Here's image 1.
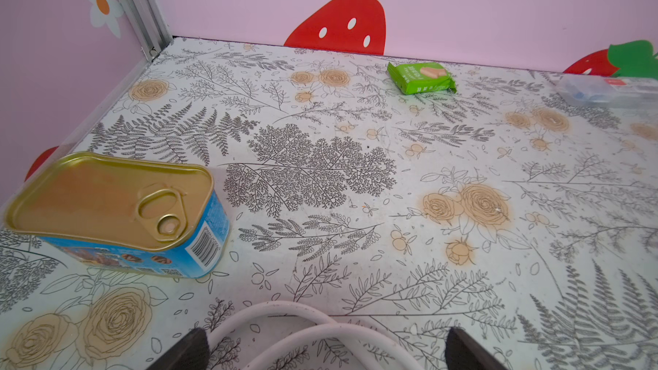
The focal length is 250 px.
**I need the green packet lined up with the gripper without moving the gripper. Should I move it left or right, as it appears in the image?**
left

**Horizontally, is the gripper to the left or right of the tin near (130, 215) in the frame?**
right

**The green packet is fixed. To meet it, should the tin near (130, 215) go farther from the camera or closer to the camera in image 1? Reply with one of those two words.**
farther

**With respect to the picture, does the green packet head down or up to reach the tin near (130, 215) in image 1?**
down

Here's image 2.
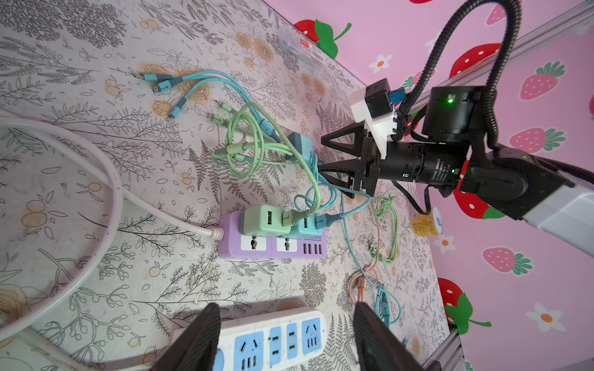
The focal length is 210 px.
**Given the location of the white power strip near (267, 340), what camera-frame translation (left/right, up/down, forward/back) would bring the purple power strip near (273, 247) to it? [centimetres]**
0.4 centimeters to the left / 8.8 centimeters down / 3.0 centimeters back

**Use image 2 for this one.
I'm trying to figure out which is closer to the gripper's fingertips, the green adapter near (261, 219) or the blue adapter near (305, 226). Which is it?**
the green adapter

